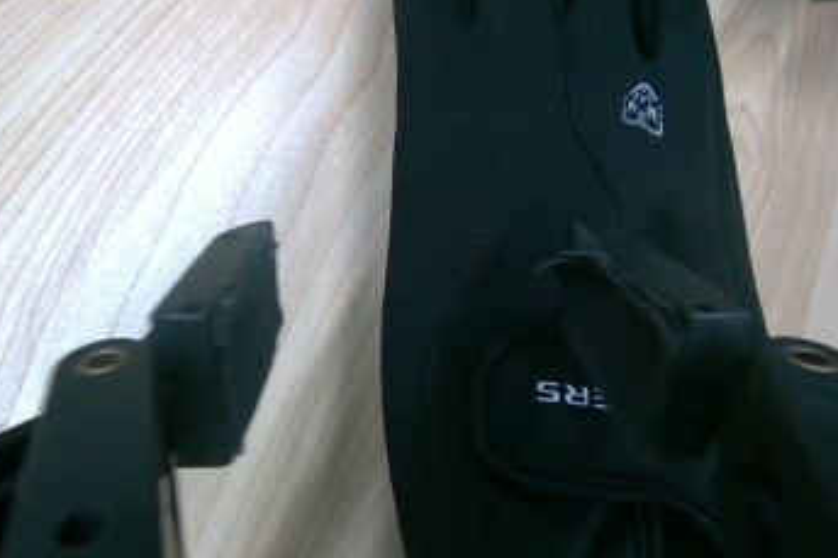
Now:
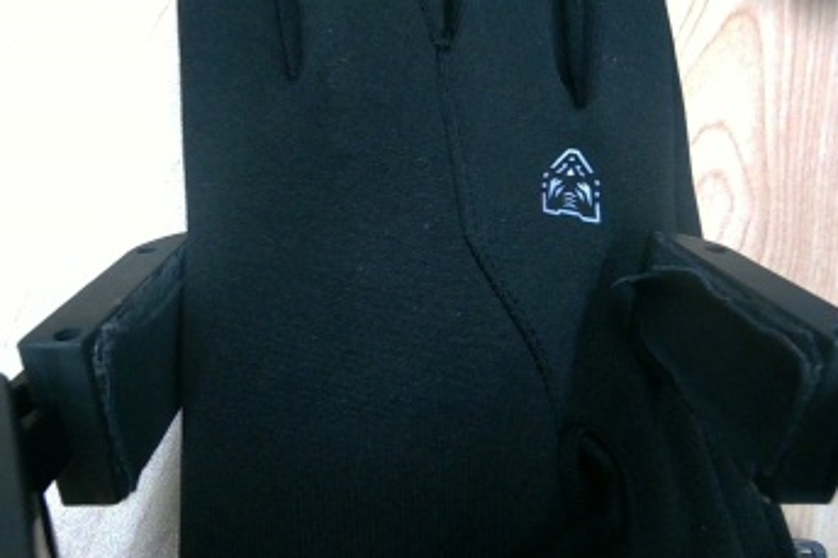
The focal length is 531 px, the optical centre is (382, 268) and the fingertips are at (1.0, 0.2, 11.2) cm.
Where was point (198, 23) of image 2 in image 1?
out of view
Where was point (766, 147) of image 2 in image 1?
[776, 127]
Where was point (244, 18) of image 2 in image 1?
out of view
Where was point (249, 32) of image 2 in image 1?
out of view
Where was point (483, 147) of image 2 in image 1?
[585, 75]
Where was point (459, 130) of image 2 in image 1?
[570, 64]
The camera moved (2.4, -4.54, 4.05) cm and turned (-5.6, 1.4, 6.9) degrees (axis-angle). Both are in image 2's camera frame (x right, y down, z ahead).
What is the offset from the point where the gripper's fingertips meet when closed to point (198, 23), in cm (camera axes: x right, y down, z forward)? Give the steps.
Match in image 1: out of view, so can't triangulate
Estimated depth ≈ 10.0 cm
Right of the camera = (x - centre x) × depth / focal length = (198 - 382) × 10.0 / 531 = -3.5 cm
Down from the camera = (y - centre y) × depth / focal length = (23 - 268) × 10.0 / 531 = -4.6 cm
Offset = (right, down, depth) - fingertips = (-3.5, -4.6, 10.0) - (1.0, 0.2, 11.2) = (-4.5, -4.8, -1.2) cm
Between the fingers? no
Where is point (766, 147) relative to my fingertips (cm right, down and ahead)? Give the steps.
Match in image 1: (776, 127)
Lens distortion: small
Corrected for the turn = (776, 127) rotated by (5.6, -1.4, -6.9) degrees = (747, 26)
Disparity in y = 26 - 147 = -121 px
Pixels from centre = 26 - 268 = -242 px
Depth = (focal length × move down - pixels from centre × move ahead) / disparity = (531 × (-4.54) - (-242) × 4.05) / (-121) = (-2410.74 - (-980.1)) / (-121) = -1430.64 / (-121) = 11.8 cm
Right of the camera = (x - centre x) × depth / focal length = (766 - 382) × 11.8 / 531 = 8.5 cm
Down from the camera = (y - centre y) × depth / focal length = (147 - 268) × 11.8 / 531 = -2.7 cm
Offset = (right, down, depth) - fingertips = (8.5, -2.7, 11.8) - (1.0, 0.2, 11.2) = (7.5, -2.9, 0.6) cm
Between the fingers? no
